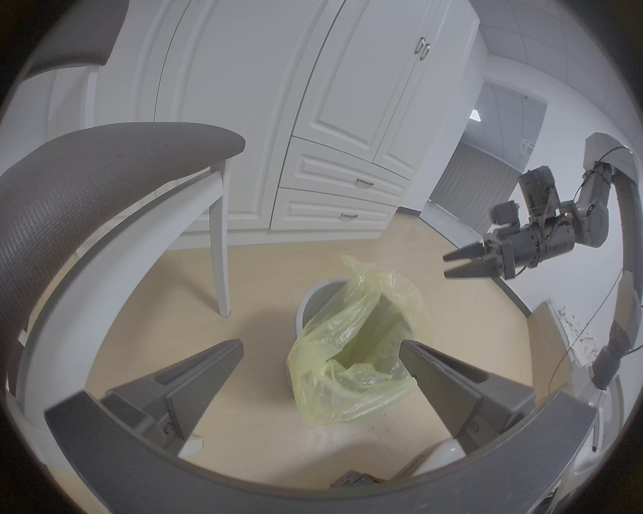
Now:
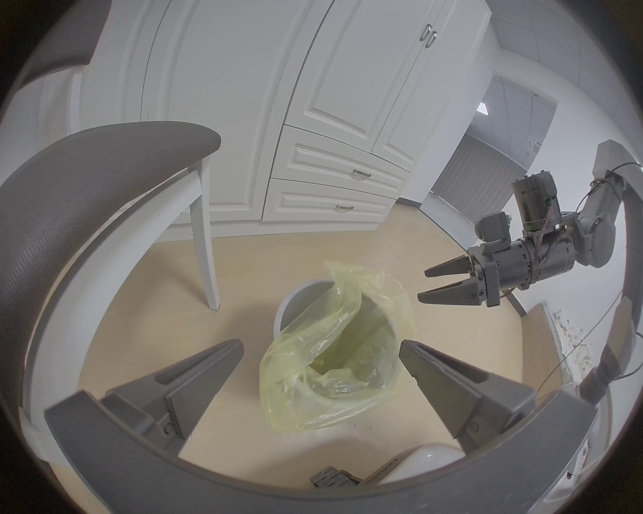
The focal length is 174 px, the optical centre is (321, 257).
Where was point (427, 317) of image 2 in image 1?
[435, 320]
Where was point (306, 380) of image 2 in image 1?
[334, 374]
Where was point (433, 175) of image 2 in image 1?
[431, 183]
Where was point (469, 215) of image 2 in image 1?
[468, 221]
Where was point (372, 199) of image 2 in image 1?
[375, 207]
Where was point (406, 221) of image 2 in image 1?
[407, 229]
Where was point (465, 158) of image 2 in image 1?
[461, 165]
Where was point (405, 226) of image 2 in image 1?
[406, 234]
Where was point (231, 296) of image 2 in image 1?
[241, 302]
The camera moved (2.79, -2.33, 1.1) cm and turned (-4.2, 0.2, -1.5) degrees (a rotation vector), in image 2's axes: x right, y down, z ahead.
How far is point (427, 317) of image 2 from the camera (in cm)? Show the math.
Same point in image 1: (435, 320)
Lens distortion: too large to triangulate
Depth ~ 73.1 cm
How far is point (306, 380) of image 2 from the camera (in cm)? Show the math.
Same point in image 1: (334, 374)
Lens distortion: too large to triangulate
Depth ~ 19.1 cm
